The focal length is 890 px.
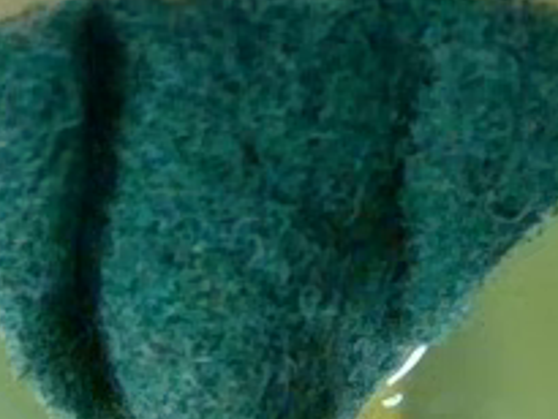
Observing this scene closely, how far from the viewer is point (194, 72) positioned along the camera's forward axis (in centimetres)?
6.0

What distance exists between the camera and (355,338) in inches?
2.81

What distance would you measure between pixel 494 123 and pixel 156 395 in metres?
0.03

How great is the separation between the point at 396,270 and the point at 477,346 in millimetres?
31

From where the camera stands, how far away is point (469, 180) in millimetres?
67

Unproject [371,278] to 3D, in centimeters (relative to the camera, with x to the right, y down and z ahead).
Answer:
(0.7, 0.5, 7.0)

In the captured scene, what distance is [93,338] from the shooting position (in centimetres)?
7.1

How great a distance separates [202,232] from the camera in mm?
65

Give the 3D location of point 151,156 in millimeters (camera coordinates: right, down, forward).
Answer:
(-9, -4, 63)

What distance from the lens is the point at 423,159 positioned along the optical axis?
0.215 ft

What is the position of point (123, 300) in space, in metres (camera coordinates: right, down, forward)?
(-0.012, 0.007, 0.068)

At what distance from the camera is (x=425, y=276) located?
71mm

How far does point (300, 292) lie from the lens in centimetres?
6.7

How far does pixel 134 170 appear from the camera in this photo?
6.3 cm
